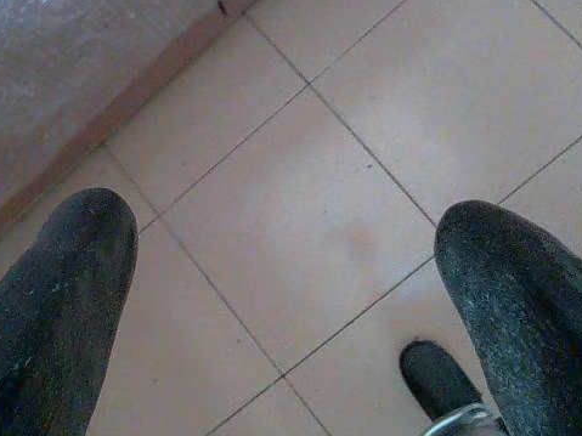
Input: So how far away from us is the point at (444,103) in this picture, in m? No need to be exact.
Output: 0.68 metres
Input: So how far away from us is the point at (280,16) in this picture, in m? No need to be exact.
Output: 0.71 metres
Input: So how far away from us is the point at (218,224) in this picture, in m? No need to be exact.
Output: 0.72 metres
Input: So how far away from us is the point at (395,232) in this picture, in m? No need to be exact.
Output: 0.68 metres
Input: So how far away from us is the point at (555,369) in this picture, in m? No need to be exact.
Output: 0.07 metres
Input: So how far away from us is the point at (190,326) in this picture, in m? No need to be exact.
Output: 0.72 metres
Input: What's the 3D distance the point at (444,103) to the point at (190,326), in m? No need to be exact.
Output: 0.48 metres
Input: So how far away from us is the point at (108,282) in this picture, in m? No need to be exact.
Output: 0.08 metres
